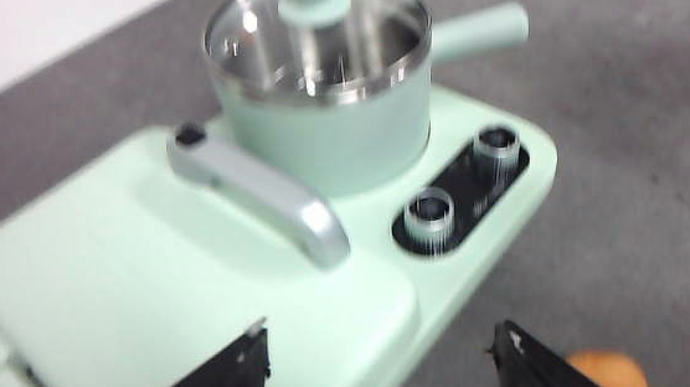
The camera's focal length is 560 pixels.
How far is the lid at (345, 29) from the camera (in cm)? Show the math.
Physical span ≈ 15.6 cm
Opposite edges: (206, 29), (428, 29)
Span in the image = 428 - 206 = 222 px
Depth = focal length · physical span / span in the image = 560 · 15.6 / 222 = 39.4 cm
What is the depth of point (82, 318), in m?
0.31
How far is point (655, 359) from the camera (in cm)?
36.7
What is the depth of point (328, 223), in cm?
30.6
